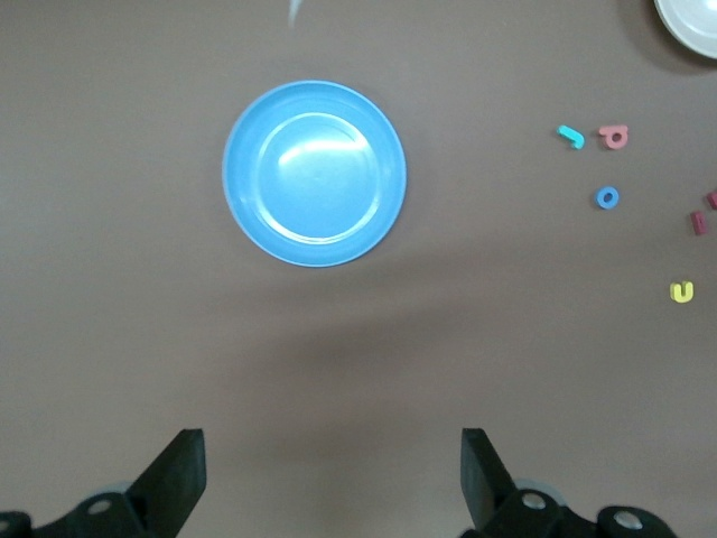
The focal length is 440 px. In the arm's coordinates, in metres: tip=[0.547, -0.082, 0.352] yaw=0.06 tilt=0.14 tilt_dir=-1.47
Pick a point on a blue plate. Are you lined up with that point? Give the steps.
Blue plate: pixel (315, 161)
Going straight down, the gripper lands at: (351, 260)
Error right in the picture ≈ -0.038 m
Error up in the picture ≈ 0.109 m
Picture right, in the arm's axes = (cos(yaw), sin(yaw)) = (cos(0.06), sin(0.06)) = (0.998, 0.060)
Picture up, in the arm's axes = (-sin(yaw), cos(yaw)) = (-0.060, 0.998)
Move = error right × picture right + error up × picture up = -0.038 × (0.998, 0.060) + 0.109 × (-0.060, 0.998) = (-0.044, 0.107) m
New position = tip + move = (0.547, -0.082) + (-0.044, 0.107) = (0.503, 0.025) m
Distance to move = √((-0.044)² + 0.107²) = 0.116 m
Lined up (within 0.02 m)? 0.116 ≥ 0.02, so no
